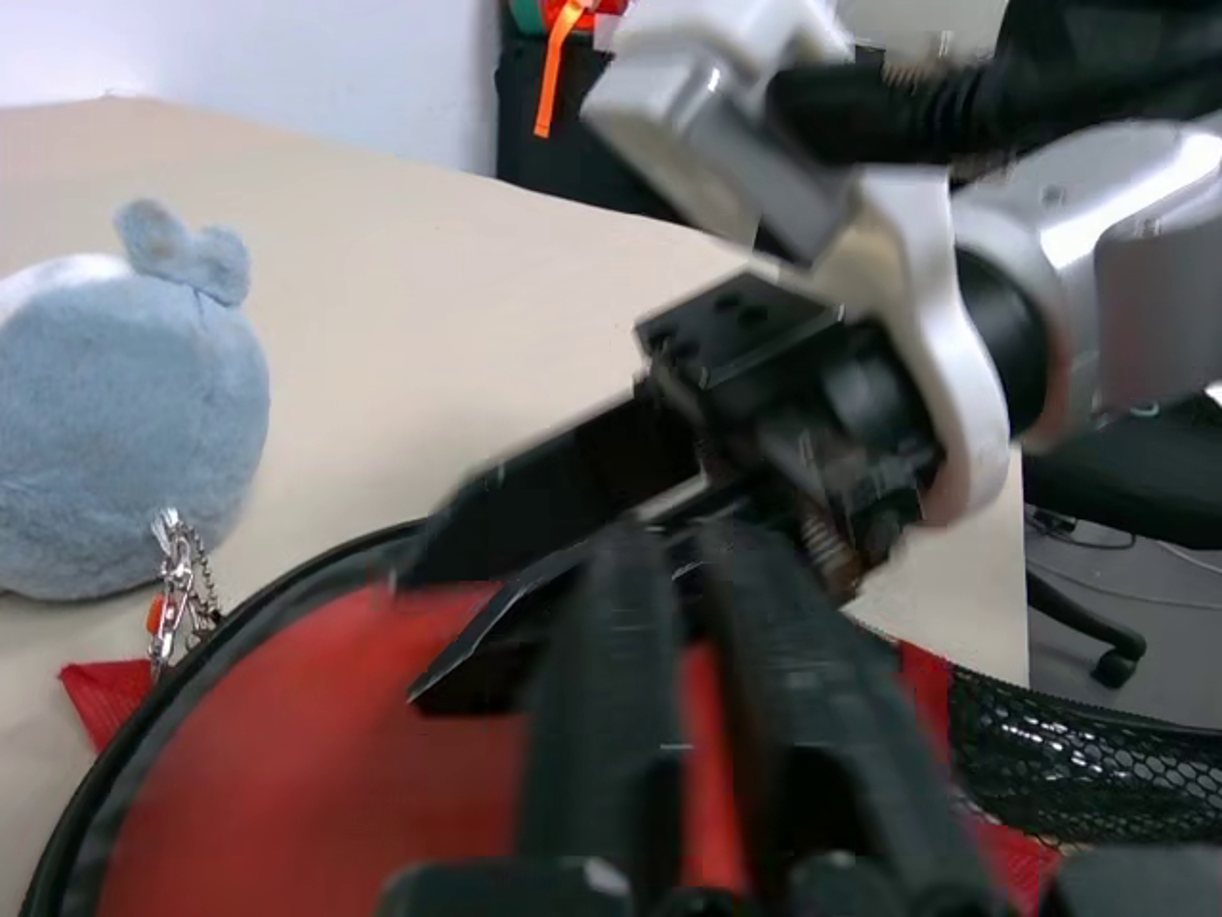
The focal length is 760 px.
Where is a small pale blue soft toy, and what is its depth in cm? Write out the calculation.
Pixel: (134, 371)
Endpoints: (134, 203), (134, 585)
Size in pixels = 585 - 203 = 382 px
Actual size ≈ 10.0 cm
Depth = focal length · actual size / size in pixels = 760 · 10.0 / 382 = 19.9 cm
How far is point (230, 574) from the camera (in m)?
0.21
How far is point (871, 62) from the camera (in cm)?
9.5
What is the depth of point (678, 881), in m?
0.06
